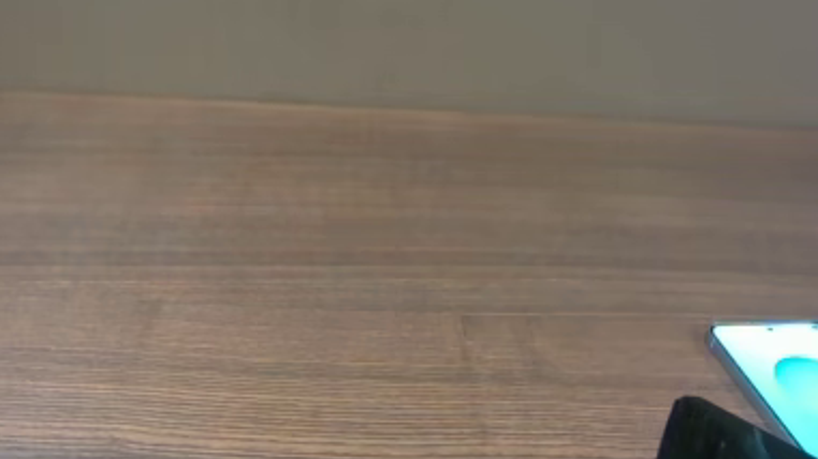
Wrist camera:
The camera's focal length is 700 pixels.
Input: How far across, left or right, is the phone from the jaws, in millimeters?
Output: right: 238
Input: Give the along-axis distance from the fingertip plane to the phone. Give it in millimeters. Digits only.
Output: 189
